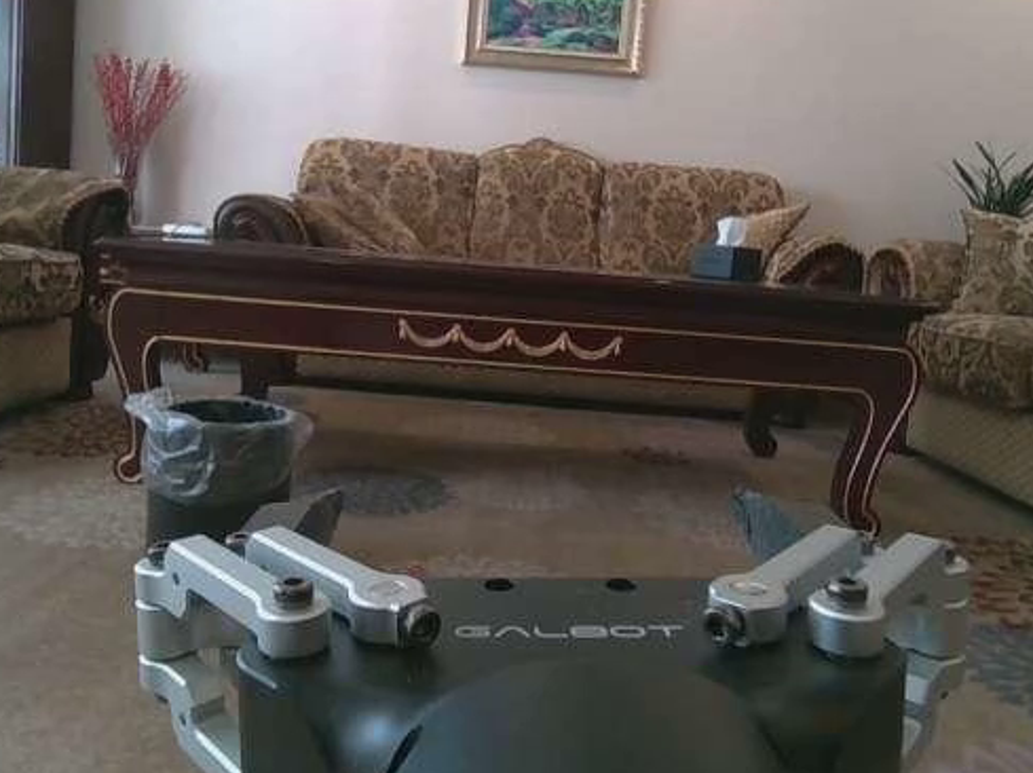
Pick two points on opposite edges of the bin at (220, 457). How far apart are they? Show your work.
Physical size ≈ 23.1 cm
Opposite edges: (143, 469), (302, 446)
Size in the image = √((302 - 143)² + (469 - 446)²) = 161 px
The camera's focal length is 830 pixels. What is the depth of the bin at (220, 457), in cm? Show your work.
Depth = focal length · physical size / size in the image = 830 · 23.1 / 161 = 119.1 cm
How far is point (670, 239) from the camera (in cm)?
340.0
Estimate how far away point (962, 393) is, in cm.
220.7
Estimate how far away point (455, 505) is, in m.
1.75
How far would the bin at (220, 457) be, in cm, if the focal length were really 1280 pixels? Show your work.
Depth = focal length · physical size / size in the image = 1280 · 23.1 / 161 = 183.7 cm
